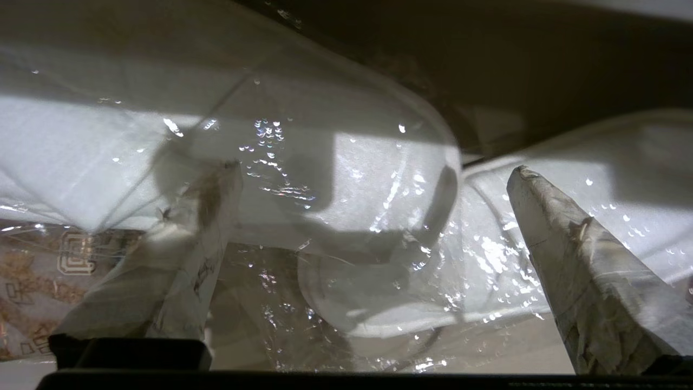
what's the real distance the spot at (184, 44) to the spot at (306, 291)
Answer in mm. Roughly 135 millimetres.
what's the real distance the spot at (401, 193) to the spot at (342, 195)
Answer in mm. Roughly 30 millimetres.
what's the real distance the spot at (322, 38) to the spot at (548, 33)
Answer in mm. Roughly 137 millimetres.
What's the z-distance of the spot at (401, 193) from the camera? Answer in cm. 17.0 centimetres or so.
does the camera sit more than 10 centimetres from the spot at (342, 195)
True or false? True
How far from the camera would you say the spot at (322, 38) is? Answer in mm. About 201 millimetres.
